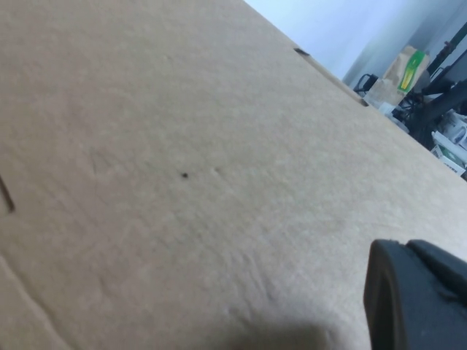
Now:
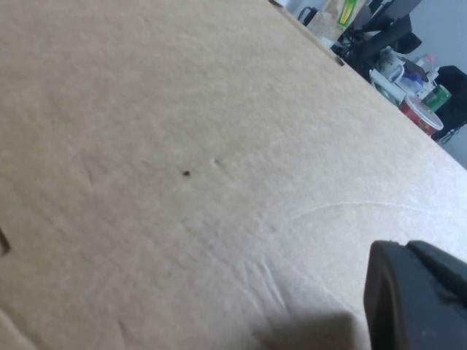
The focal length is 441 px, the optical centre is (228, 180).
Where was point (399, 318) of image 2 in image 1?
on the gripper
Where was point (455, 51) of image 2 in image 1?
out of view
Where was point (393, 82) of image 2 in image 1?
[457, 143]
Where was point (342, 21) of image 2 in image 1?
[403, 86]
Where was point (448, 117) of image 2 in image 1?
out of view
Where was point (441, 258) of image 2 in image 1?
on the gripper
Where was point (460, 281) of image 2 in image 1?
on the gripper
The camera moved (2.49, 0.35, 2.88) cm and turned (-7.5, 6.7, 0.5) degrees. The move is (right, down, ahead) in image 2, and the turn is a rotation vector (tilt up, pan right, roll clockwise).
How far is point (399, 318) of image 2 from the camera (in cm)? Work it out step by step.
Same point in image 1: it moves with the camera, so can't triangulate
Depth by eye ≈ 7.9 cm
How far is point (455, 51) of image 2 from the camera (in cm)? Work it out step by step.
Same point in image 1: out of view, so can't triangulate
Depth by eye ≈ 132.5 cm
